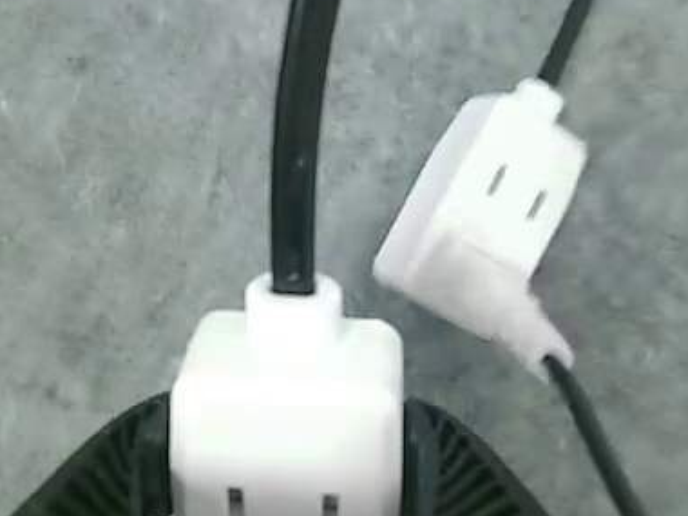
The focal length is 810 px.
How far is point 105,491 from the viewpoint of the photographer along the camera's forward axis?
0.336 feet

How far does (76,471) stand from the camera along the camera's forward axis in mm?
103

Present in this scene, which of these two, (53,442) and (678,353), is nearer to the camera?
(53,442)

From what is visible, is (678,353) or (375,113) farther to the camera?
(678,353)

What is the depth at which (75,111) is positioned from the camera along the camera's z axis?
0.602ft

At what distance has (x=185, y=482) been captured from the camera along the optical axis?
11.4 centimetres

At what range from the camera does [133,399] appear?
0.185m

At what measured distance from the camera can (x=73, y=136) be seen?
0.183 metres

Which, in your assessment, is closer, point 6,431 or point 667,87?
point 6,431

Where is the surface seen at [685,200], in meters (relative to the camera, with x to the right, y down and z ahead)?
(0.094, -0.016, 0.226)

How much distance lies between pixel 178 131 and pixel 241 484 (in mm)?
100

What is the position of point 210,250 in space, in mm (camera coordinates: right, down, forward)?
(-31, -2, 191)

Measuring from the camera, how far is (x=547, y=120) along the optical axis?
190 millimetres

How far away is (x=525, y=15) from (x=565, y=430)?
0.357ft

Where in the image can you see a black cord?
(303, 73)

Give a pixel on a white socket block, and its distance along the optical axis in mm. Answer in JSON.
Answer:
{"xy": [285, 419], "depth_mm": 112}

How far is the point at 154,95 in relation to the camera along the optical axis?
0.618 ft

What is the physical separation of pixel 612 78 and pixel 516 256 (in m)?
0.068

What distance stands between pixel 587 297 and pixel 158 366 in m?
0.113
